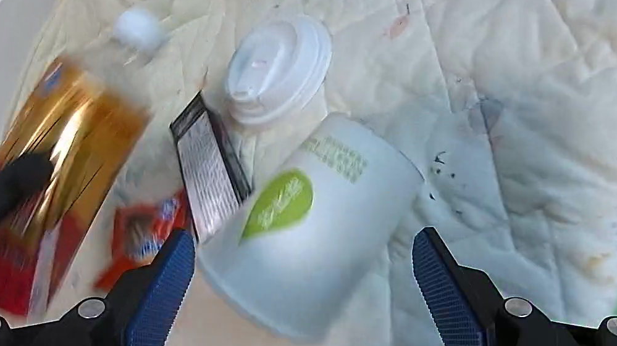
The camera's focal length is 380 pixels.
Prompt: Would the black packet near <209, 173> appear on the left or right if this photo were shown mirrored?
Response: right

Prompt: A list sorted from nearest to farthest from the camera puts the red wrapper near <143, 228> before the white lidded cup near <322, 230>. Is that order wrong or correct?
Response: wrong

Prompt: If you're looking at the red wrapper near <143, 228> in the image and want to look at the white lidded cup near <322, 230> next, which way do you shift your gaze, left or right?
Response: right

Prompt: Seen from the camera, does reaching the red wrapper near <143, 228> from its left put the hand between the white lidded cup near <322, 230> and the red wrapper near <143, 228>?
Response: no

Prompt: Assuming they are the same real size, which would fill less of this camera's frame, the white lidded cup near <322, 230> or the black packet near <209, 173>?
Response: the black packet

